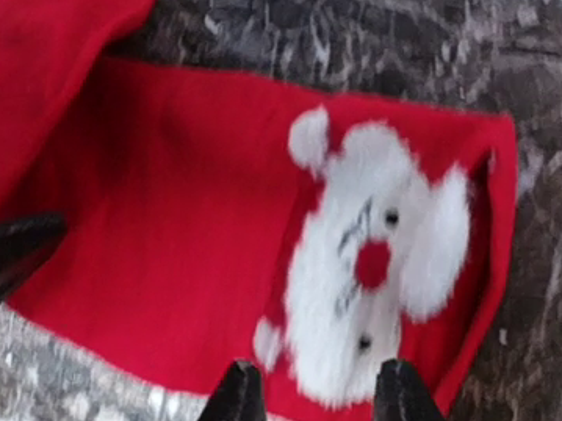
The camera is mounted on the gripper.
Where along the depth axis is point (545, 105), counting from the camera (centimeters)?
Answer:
11.0 cm
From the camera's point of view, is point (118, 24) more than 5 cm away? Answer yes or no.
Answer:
yes
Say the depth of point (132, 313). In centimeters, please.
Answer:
12.8 cm
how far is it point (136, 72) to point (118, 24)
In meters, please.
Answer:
0.016 m
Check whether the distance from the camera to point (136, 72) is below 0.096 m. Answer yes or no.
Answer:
no
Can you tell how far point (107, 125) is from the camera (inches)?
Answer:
5.3 in
